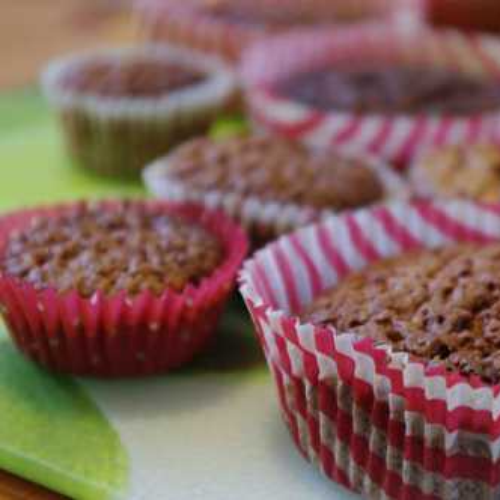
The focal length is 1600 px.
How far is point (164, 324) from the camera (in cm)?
26.8
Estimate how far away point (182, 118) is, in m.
0.343
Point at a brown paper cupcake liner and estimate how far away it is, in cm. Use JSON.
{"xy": [134, 116], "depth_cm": 33.7}
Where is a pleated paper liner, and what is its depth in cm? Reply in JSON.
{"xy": [395, 127], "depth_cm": 33.0}
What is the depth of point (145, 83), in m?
0.346
